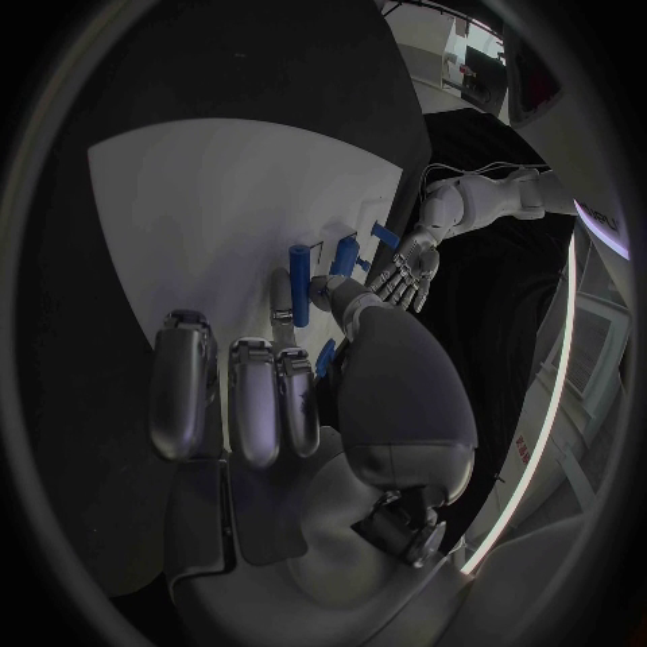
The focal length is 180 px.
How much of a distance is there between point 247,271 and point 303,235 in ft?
0.181

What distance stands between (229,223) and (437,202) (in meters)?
0.443

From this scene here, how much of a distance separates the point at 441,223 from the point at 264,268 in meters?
0.412

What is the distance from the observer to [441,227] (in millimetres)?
341

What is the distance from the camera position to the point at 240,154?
0.070 metres

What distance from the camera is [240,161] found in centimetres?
7.2

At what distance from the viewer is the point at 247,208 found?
3.56 inches

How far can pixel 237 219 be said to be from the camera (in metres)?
0.089

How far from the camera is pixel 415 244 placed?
374mm

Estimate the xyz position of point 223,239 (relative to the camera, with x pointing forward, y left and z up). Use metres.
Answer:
(0.088, 0.052, 0.036)

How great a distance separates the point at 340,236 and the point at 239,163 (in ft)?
0.447

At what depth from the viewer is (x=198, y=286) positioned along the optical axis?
89 millimetres

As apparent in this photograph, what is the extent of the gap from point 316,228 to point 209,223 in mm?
96

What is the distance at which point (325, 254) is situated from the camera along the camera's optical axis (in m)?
0.187

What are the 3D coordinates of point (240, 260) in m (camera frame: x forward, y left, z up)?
(0.106, 0.049, 0.031)

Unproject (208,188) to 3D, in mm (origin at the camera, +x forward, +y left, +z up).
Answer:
(67, 51, 50)

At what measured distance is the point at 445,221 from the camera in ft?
1.109
